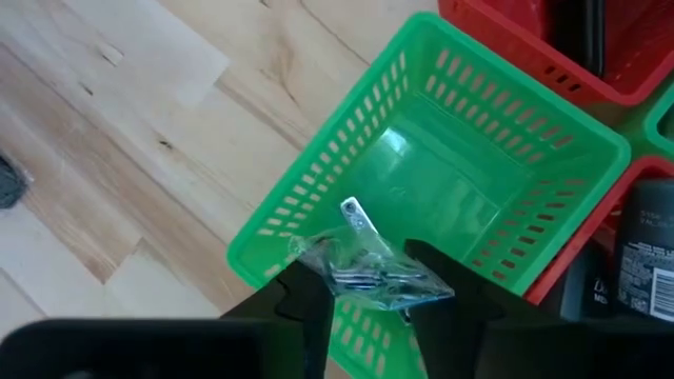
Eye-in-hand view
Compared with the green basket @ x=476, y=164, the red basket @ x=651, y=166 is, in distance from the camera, closer.
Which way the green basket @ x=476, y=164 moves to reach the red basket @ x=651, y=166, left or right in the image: right.
